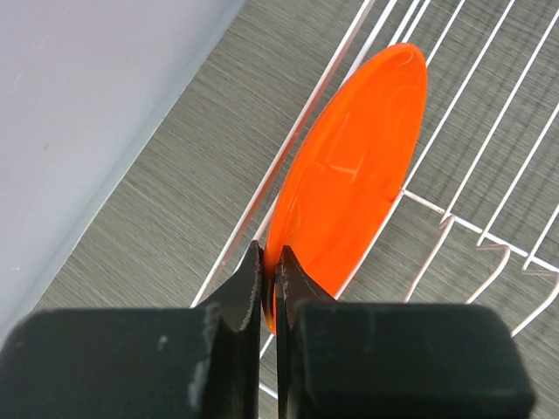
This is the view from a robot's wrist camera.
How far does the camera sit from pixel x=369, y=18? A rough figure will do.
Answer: Approximately 0.27 m.
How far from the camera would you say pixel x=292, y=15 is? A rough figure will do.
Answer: The depth is 0.28 m.
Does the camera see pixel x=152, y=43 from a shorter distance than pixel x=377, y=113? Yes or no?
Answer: no
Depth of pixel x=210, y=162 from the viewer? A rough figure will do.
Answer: 0.28 m, roughly.
